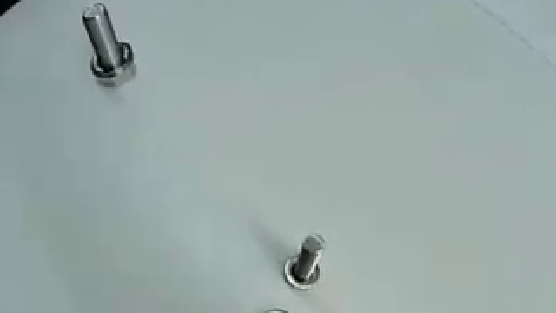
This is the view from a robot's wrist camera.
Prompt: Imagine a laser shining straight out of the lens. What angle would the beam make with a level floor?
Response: 59 deg

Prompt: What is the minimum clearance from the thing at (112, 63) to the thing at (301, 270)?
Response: 7.4 inches

